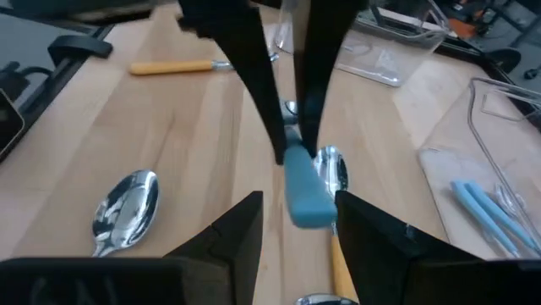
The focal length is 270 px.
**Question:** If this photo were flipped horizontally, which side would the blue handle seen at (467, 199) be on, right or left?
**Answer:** left

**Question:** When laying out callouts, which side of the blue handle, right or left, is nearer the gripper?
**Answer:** left

